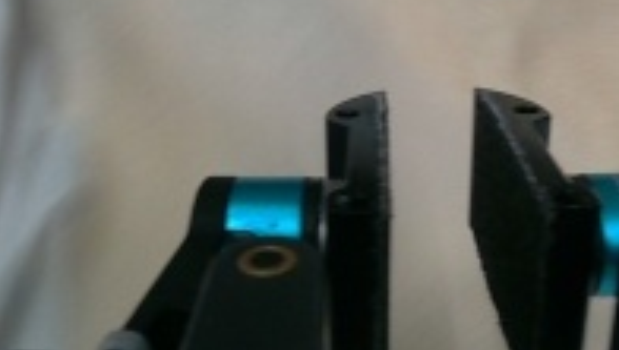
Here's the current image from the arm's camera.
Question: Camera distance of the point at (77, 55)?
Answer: 30.3 centimetres.

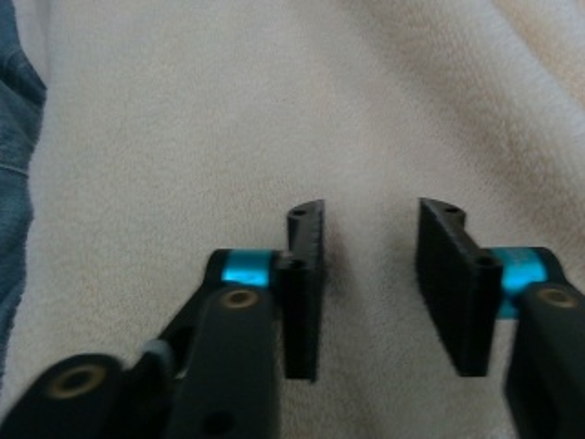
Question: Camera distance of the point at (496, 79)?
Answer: 13.5 centimetres.

